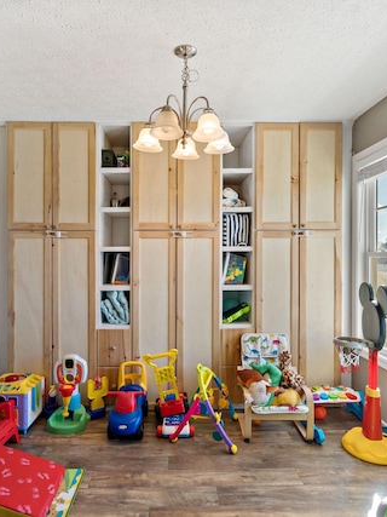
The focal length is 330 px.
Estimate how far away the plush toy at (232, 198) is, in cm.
284.0
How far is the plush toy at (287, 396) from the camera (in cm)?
234.6
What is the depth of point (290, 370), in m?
2.503
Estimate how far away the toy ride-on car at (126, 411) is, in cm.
229.5
